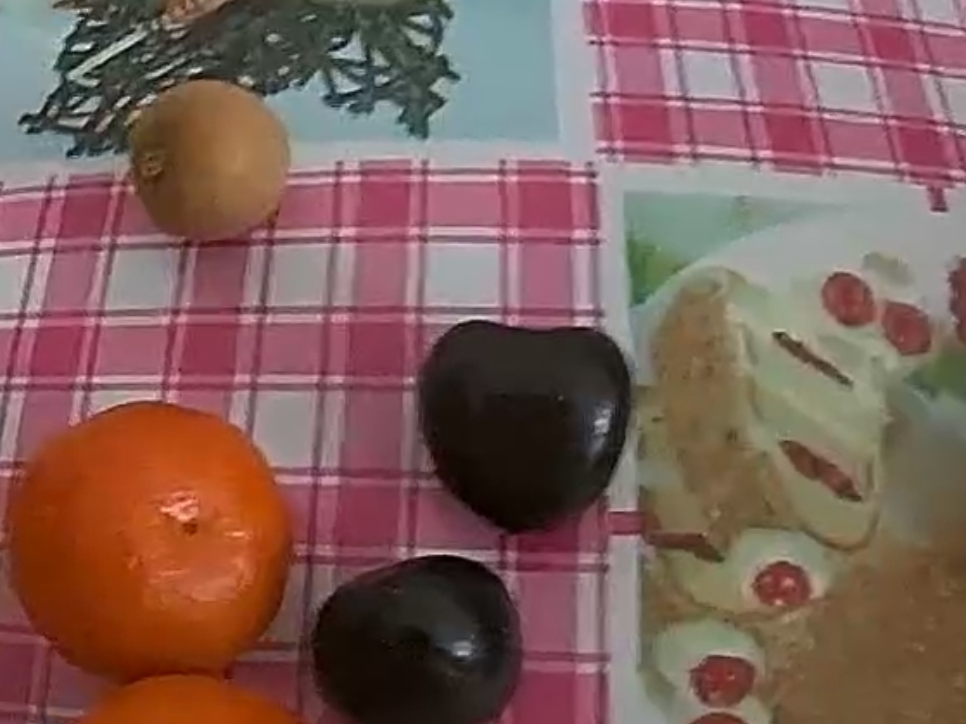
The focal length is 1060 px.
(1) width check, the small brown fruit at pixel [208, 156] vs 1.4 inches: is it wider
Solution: no
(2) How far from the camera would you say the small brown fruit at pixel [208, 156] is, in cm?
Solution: 14.8 centimeters.
